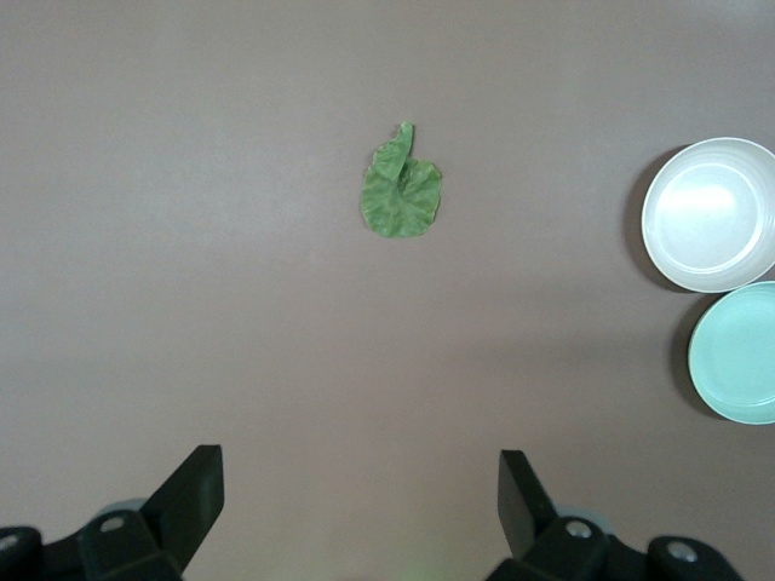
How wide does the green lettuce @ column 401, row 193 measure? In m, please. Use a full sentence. The estimated width of the green lettuce @ column 401, row 193 is 0.101 m.
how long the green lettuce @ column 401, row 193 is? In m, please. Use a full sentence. The longest measurement of the green lettuce @ column 401, row 193 is around 0.149 m.
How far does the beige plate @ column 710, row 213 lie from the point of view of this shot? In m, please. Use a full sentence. In camera coordinates, the beige plate @ column 710, row 213 has a depth of 0.616 m.
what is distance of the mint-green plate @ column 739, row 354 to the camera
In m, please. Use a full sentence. From the lens, the mint-green plate @ column 739, row 354 is about 0.638 m away.
